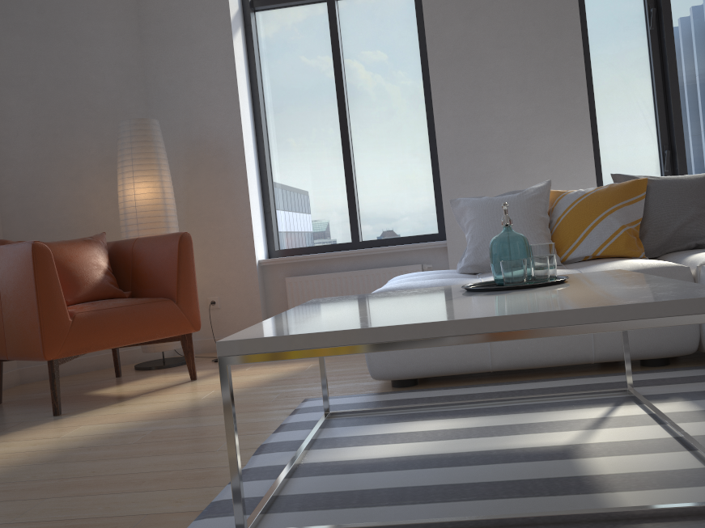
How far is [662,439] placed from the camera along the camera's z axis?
6.30 ft

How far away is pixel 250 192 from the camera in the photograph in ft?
16.2

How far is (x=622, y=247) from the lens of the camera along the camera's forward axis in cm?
332

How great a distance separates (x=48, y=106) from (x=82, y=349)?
78.2 inches

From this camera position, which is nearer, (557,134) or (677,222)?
(677,222)

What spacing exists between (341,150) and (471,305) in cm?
368

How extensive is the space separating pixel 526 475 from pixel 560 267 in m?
1.79

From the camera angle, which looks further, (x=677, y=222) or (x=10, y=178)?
(x=10, y=178)

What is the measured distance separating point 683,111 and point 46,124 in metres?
4.27

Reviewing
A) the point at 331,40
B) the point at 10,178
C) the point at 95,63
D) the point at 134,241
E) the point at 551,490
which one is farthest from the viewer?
the point at 331,40

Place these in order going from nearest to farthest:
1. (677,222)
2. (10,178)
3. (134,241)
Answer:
(677,222) → (134,241) → (10,178)

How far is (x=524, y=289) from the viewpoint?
2057mm

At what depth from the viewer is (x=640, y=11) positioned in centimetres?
496

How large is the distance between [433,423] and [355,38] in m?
3.62

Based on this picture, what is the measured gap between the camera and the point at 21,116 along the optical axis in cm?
450

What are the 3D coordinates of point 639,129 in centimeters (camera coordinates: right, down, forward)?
(202, -95, 499)

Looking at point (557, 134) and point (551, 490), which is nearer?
point (551, 490)

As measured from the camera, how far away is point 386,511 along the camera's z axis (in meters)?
1.63

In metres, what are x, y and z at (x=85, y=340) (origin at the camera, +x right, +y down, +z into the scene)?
(-1.23, 0.35, 3.36)

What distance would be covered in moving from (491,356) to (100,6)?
362cm

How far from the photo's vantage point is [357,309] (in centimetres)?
197

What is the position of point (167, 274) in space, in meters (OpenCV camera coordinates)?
(-0.97, 0.05, 3.82)

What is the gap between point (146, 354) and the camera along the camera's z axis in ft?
16.0
